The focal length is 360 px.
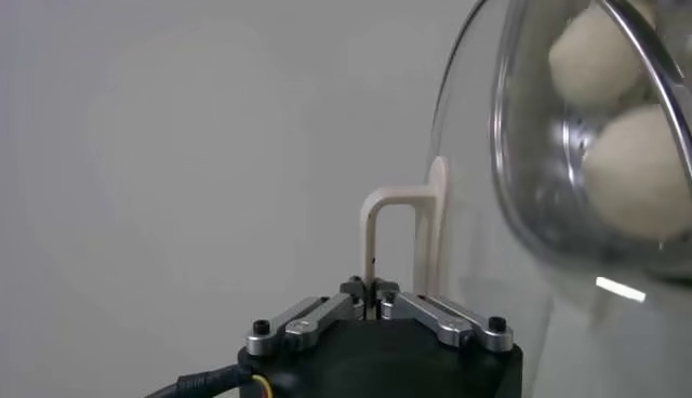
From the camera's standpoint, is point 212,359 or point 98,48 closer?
point 98,48

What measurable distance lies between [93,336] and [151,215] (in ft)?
0.883

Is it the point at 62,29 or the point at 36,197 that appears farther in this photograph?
the point at 36,197

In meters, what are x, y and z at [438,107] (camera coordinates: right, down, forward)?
(0.135, -0.139, 0.531)

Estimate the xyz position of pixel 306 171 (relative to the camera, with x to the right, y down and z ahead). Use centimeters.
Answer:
(-6.4, -4.5, 55.6)

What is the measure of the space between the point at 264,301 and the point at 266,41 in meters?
0.417

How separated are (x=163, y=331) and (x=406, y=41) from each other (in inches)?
24.85

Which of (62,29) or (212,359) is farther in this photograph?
(212,359)

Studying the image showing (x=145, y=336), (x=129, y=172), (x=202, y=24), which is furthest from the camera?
(x=145, y=336)

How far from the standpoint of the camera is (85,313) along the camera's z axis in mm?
622

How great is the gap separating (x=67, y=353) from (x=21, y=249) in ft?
0.683

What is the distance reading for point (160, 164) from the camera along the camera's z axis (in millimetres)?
551

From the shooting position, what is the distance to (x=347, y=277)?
1.985ft

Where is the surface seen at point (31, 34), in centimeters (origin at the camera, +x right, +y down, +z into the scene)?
(-45.4, -23.9, 50.8)

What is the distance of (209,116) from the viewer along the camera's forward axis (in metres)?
0.533

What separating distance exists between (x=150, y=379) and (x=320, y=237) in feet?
1.400

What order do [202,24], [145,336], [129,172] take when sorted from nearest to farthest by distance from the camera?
[202,24], [129,172], [145,336]

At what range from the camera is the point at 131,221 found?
57.4cm

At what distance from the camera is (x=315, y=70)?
20.29 inches

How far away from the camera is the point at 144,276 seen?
60.3 centimetres

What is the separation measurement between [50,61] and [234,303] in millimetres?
462

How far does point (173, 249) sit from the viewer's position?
1.934 feet

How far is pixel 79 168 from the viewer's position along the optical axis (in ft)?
1.812
